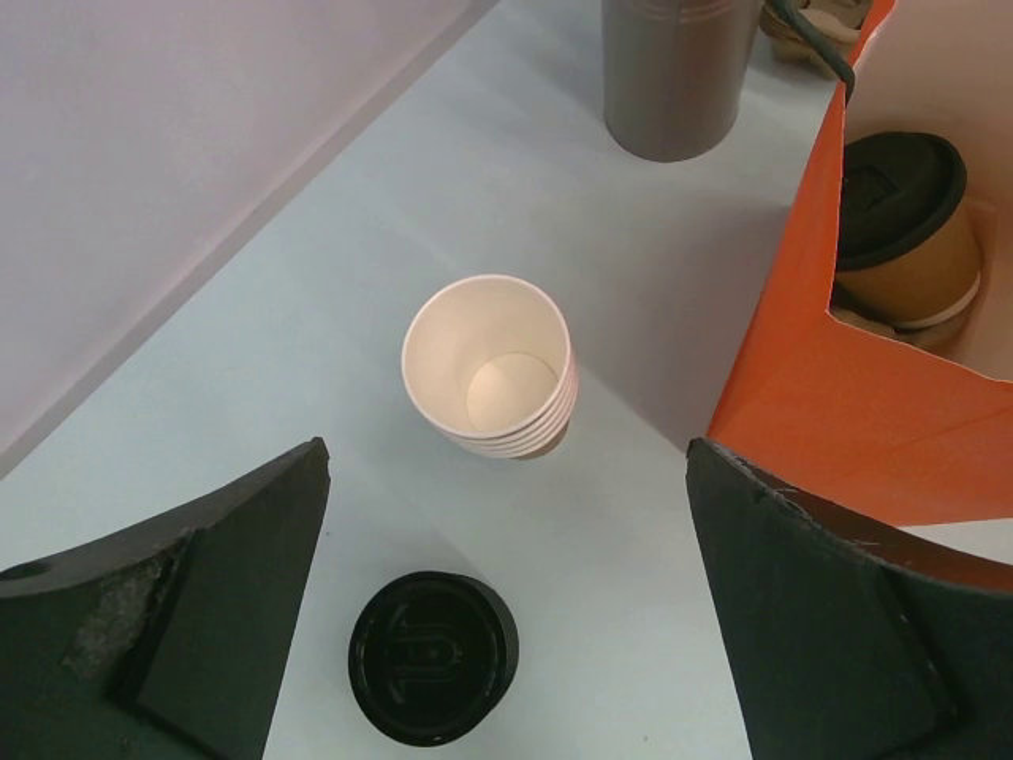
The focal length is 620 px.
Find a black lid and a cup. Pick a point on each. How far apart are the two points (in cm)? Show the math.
Black lid: pixel (434, 640), depth ≈ 35.2 cm
Cup: pixel (486, 355), depth ≈ 39.8 cm
Offset in the image plane ≈ 16.7 cm
Depth offset = 39.8 - 35.2 = 4.6 cm
Straight-line distance = √(offset in the image plane² + depth offset²) = √(16.7² + 4.6²) = 17.3 cm
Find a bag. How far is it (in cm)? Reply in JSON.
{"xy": [895, 431], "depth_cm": 22.0}
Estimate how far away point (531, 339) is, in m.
0.378
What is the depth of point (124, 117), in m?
0.426
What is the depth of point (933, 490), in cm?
27.0
